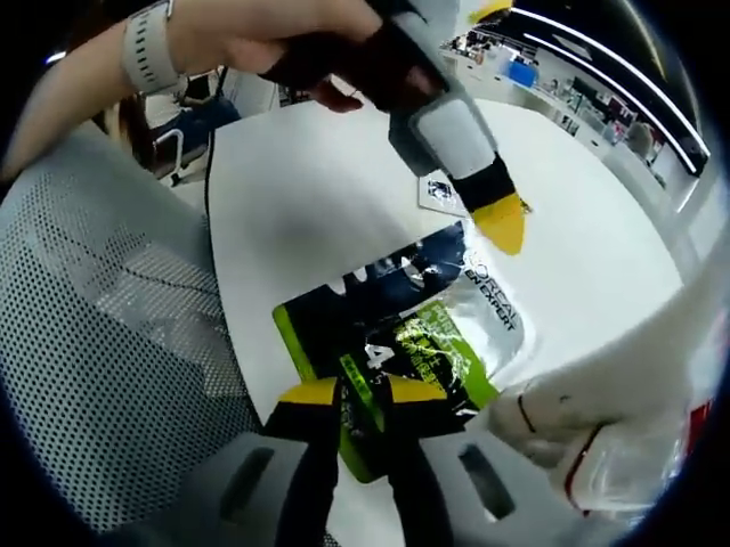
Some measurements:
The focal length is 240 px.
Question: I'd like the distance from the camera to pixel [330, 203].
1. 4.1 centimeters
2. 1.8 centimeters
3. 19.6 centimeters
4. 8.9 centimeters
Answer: 3

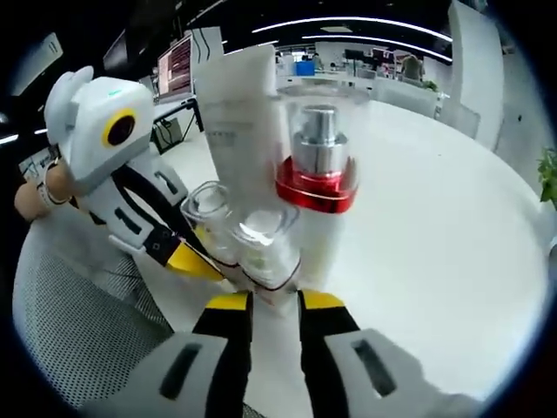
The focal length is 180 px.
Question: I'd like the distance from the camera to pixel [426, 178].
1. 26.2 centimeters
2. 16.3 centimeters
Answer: 1

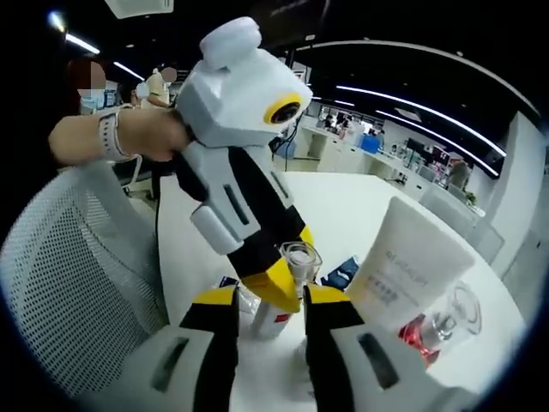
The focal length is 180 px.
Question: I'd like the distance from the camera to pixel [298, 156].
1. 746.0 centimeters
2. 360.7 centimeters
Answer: 2

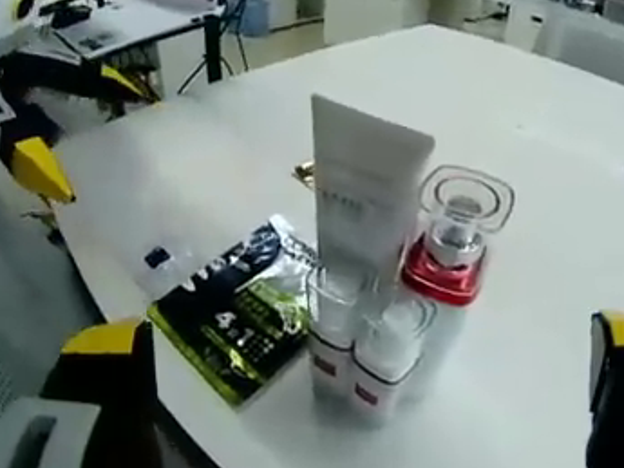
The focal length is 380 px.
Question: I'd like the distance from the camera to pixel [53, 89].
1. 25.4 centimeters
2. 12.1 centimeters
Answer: 1

